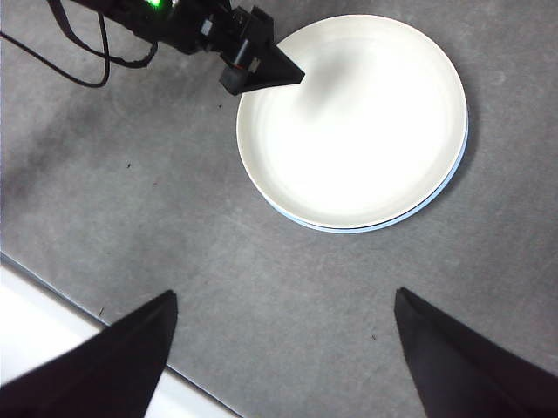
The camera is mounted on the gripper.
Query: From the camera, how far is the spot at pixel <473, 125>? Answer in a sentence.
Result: From the viewpoint of this photo, the spot at pixel <473, 125> is 35.7 centimeters away.
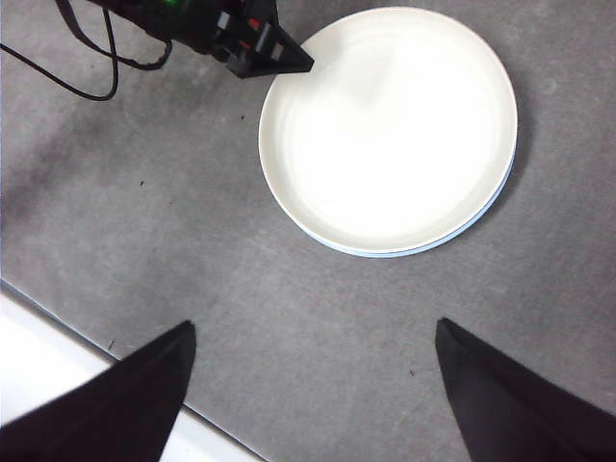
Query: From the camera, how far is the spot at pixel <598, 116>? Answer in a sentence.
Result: From the viewpoint of this photo, the spot at pixel <598, 116> is 34.6 centimeters away.
